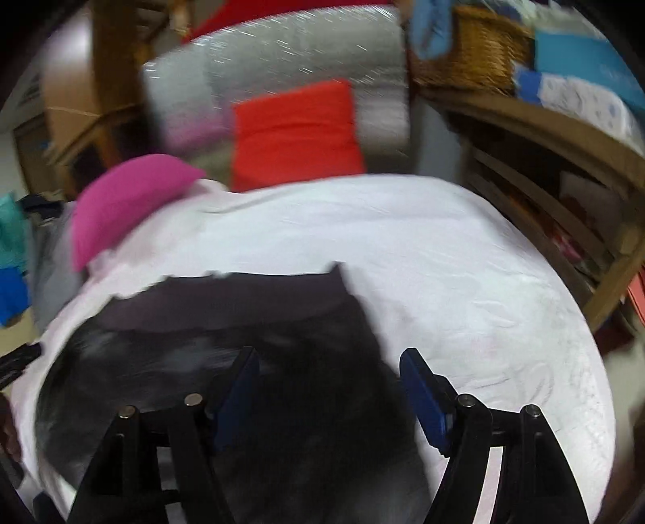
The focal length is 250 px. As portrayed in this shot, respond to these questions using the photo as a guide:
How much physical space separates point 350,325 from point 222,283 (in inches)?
7.28

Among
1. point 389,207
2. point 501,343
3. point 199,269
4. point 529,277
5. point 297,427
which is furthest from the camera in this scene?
point 389,207

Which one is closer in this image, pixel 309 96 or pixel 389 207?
pixel 389 207

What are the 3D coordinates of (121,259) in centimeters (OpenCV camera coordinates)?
(-51.7, -5.9, 47.3)

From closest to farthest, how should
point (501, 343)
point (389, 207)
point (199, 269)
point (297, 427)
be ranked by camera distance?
point (297, 427) → point (501, 343) → point (199, 269) → point (389, 207)

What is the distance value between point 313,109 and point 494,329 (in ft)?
2.444

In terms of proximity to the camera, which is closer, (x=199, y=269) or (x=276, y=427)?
(x=276, y=427)

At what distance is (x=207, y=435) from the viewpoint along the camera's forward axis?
6.1 centimetres

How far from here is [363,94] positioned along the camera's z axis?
657 millimetres

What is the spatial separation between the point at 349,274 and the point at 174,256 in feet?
1.198

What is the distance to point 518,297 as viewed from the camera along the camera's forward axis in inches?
10.62

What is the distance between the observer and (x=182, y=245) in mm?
474

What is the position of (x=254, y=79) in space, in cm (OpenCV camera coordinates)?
(-24.3, -69.9, 61.6)

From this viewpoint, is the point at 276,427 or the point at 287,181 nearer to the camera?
the point at 276,427

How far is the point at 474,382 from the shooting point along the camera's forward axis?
205 mm

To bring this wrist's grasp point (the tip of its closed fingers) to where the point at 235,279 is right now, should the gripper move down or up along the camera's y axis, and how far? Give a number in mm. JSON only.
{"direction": "up", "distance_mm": 41}

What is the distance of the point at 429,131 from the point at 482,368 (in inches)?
35.23

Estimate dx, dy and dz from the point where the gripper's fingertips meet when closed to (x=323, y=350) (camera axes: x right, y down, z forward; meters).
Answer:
(-0.003, 0.022, 0.082)

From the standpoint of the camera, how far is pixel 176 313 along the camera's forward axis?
264mm

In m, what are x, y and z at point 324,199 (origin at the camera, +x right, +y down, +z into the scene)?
(-0.003, -0.178, 0.512)

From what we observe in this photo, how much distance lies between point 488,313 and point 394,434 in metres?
0.198

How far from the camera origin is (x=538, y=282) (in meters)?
0.283

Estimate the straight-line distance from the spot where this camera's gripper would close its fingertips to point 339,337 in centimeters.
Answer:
9.2

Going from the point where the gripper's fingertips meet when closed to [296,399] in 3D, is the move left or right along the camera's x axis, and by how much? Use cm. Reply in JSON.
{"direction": "left", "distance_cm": 2.4}

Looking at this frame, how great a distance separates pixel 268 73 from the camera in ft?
1.986

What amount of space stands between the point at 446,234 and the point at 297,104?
2.040ft

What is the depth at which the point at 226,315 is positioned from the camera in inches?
10.14
